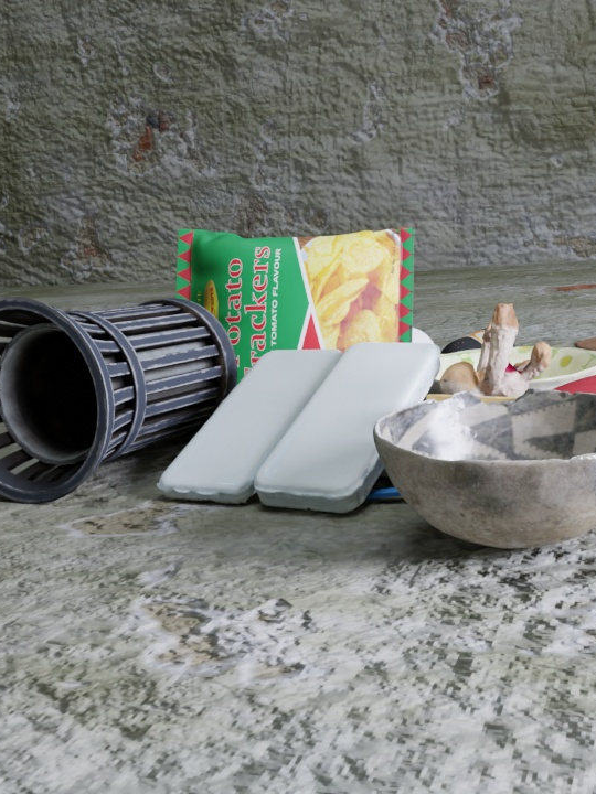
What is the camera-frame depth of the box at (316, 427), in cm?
83.0
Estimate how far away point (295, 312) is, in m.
1.015
